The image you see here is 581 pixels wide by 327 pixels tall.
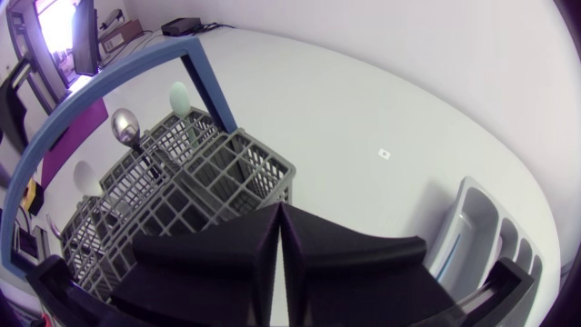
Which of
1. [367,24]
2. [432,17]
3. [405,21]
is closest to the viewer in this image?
[432,17]

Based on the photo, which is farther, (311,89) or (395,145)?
(311,89)

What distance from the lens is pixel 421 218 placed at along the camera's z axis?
9.22 inches

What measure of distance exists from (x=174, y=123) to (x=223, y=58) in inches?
16.33

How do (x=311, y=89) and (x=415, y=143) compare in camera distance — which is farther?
(x=311, y=89)

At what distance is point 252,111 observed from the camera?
0.359 m

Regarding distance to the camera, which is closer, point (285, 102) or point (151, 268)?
point (151, 268)

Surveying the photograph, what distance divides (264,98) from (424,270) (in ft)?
1.254

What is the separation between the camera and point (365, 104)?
36.5 cm

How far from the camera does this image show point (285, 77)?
1.380 ft

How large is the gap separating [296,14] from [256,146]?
21.30 inches

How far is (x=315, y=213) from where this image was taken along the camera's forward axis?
249mm

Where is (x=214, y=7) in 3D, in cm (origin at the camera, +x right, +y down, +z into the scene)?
(-31.9, -65.9, 64.8)

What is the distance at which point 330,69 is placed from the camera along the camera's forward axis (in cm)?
43.9

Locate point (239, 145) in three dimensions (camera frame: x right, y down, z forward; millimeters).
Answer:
(-41, -14, 162)

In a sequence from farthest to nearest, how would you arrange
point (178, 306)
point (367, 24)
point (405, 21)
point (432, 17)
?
point (367, 24) → point (405, 21) → point (432, 17) → point (178, 306)

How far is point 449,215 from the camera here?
197 mm

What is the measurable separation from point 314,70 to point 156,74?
46.8 cm

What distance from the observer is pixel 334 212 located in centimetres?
24.8

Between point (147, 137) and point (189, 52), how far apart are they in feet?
0.336

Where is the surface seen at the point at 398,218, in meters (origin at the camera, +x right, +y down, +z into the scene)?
(0.141, 0.073, 0.237)

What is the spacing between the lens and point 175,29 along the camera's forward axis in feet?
2.144

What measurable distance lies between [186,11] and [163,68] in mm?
575
